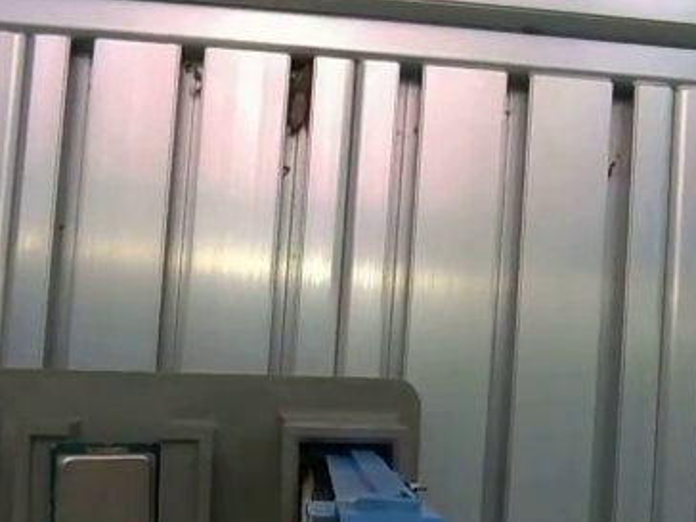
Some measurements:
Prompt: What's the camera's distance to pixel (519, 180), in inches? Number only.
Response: 11.3

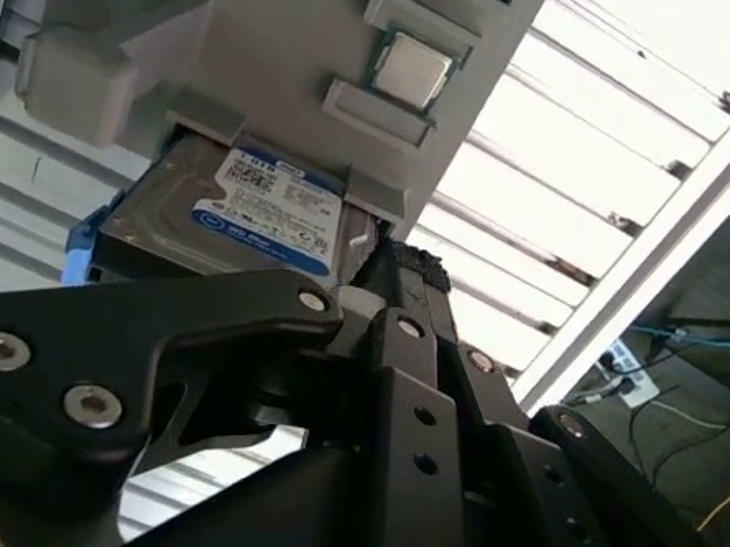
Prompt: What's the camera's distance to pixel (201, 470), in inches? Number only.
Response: 19.0

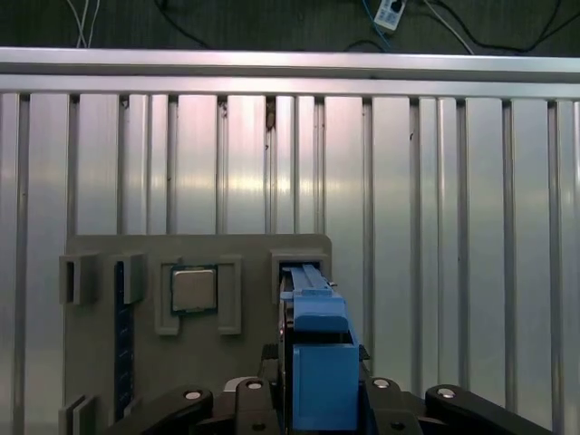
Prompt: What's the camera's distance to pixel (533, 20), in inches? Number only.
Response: 47.3

